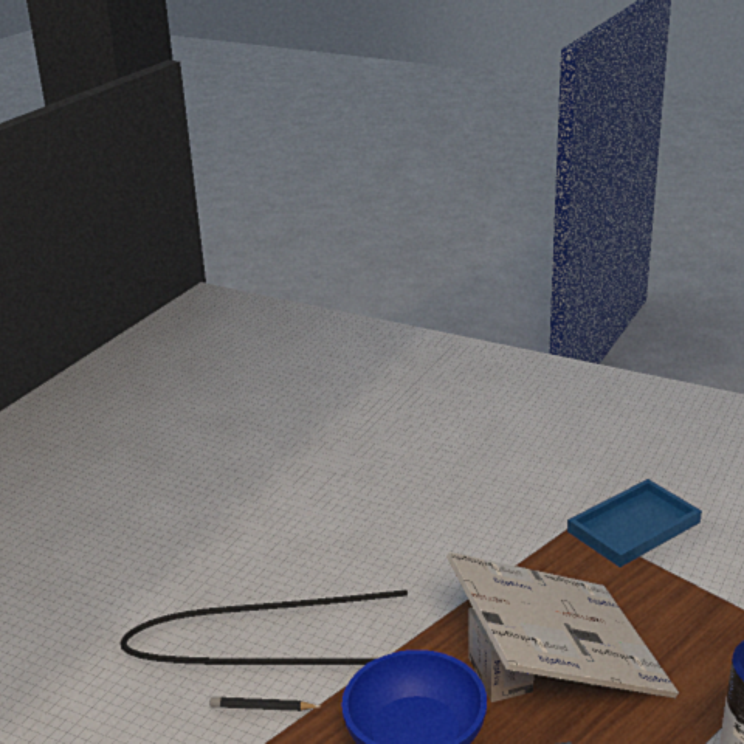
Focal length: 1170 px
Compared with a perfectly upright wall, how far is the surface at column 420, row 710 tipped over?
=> 90°.
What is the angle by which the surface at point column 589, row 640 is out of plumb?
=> 63°.
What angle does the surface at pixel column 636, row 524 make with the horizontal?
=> 0°.
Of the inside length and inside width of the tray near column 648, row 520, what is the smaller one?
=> 2.5 in.
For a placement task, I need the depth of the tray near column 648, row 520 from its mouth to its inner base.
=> 0.4 in.
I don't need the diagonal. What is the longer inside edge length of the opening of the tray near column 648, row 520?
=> 4.1 in.
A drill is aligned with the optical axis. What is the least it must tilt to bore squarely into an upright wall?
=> 29°.
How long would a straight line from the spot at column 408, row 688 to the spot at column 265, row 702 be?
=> 4.7 in.
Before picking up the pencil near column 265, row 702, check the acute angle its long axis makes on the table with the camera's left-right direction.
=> 7°.
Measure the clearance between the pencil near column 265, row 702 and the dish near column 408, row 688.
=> 1.2 in.
